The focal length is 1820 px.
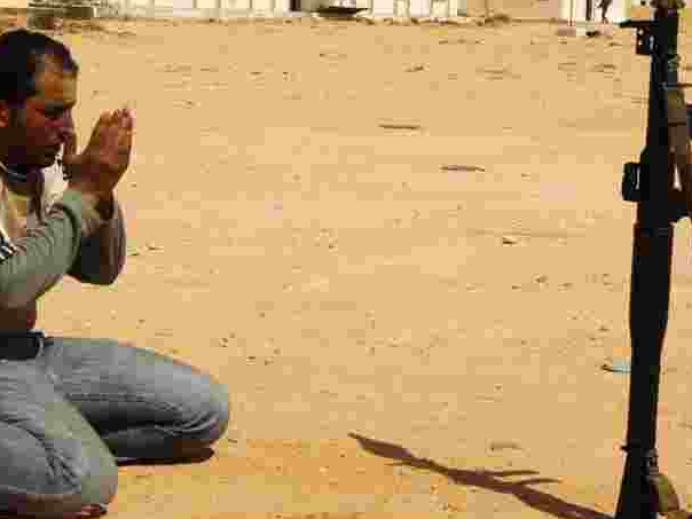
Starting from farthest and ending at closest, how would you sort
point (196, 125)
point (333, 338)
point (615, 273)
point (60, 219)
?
point (196, 125) → point (615, 273) → point (333, 338) → point (60, 219)

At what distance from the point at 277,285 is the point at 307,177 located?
4.59 m

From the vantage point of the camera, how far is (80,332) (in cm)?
762

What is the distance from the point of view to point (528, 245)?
10.1 meters

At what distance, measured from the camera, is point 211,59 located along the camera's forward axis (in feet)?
90.4

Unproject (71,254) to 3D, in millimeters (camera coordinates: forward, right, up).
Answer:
(4919, -746, 12)

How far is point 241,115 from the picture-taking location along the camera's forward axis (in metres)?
18.1

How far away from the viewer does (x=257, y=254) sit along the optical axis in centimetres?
967

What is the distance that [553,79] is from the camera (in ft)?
80.9

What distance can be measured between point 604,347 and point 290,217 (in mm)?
4043

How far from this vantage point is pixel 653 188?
462 centimetres

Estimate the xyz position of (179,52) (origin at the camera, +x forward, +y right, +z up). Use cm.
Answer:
(2918, -269, 335)

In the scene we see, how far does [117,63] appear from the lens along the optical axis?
24981mm

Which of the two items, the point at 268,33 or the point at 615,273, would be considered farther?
the point at 268,33

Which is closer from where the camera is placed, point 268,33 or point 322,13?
point 268,33

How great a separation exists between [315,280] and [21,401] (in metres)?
4.02

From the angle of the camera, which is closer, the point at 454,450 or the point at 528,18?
the point at 454,450

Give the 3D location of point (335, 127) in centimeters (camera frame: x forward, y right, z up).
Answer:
(1747, -10, 127)

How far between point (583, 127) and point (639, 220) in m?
14.0

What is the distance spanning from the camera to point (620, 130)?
18343mm

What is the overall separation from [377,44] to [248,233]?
25454mm

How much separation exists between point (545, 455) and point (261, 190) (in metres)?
6.90

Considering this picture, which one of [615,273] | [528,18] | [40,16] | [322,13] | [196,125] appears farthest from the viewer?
[528,18]
